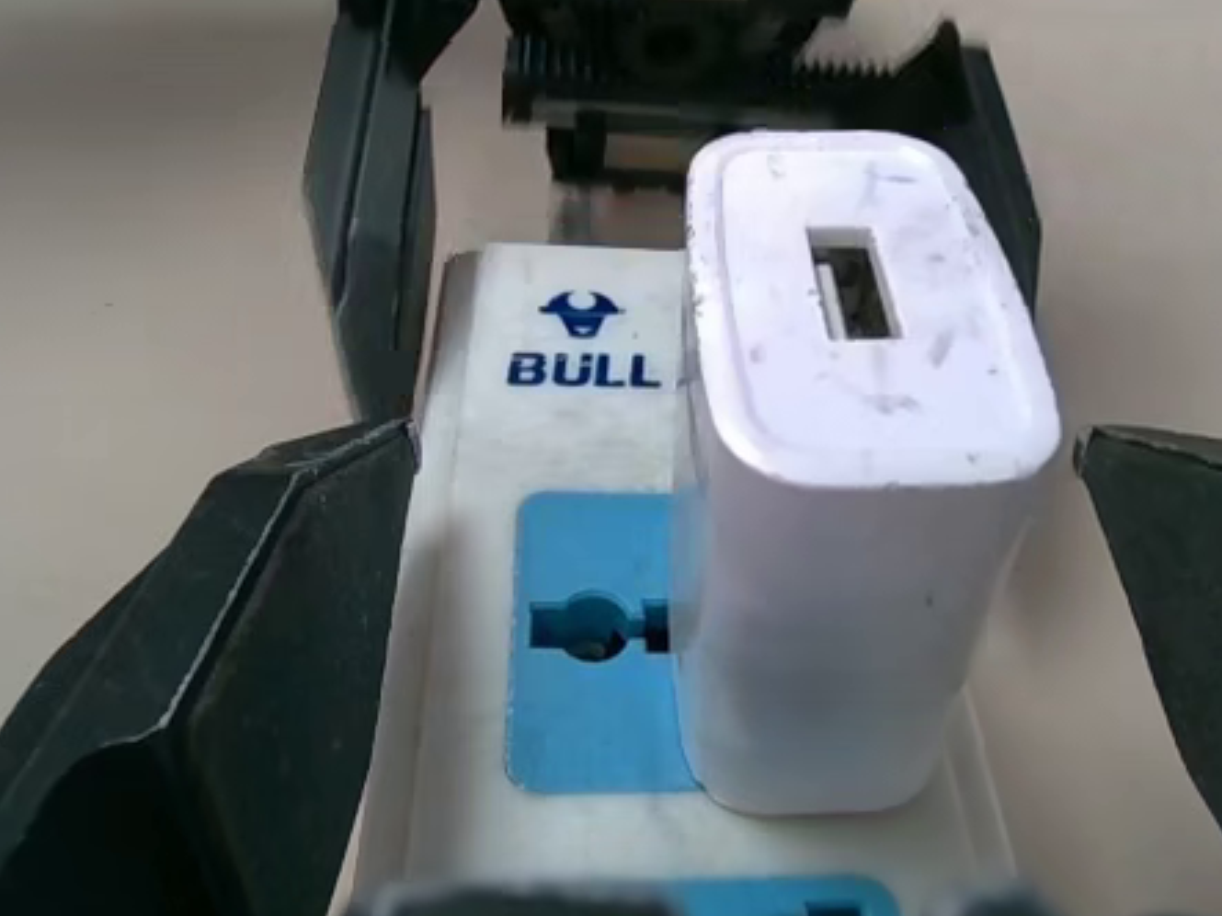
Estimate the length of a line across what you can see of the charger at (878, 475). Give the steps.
Actual span ≈ 2.5 cm
Opposite edges: (700, 470), (1039, 481)
Span in pixels = √((1039 − 700)² + (481 − 470)²) = 339 px
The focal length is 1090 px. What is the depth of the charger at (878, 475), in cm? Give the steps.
Depth = focal length × actual span ÷ span in pixels = 1090 × 2.5 ÷ 339 = 8.0 cm
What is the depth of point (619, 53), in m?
0.163
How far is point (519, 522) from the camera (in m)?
0.119
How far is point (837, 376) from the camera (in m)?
0.083
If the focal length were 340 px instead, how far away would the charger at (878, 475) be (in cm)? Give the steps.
Depth = focal length × actual span ÷ span in pixels = 340 × 2.5 ÷ 339 = 2.5 cm
